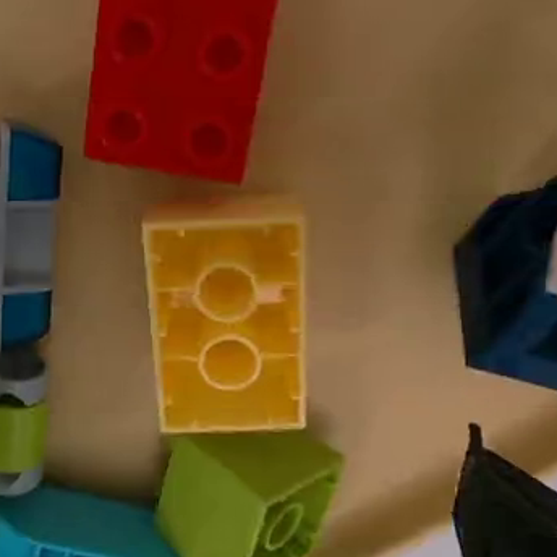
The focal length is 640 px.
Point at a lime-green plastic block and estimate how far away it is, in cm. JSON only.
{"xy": [225, 510], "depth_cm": 14.3}
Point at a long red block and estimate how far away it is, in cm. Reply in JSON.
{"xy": [187, 42], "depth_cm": 11.5}
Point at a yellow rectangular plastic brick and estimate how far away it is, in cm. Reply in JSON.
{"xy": [229, 326], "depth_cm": 13.2}
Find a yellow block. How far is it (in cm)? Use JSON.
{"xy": [229, 376], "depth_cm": 13.6}
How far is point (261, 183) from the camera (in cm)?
14.5
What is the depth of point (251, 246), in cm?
12.7
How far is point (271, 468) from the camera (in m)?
0.146
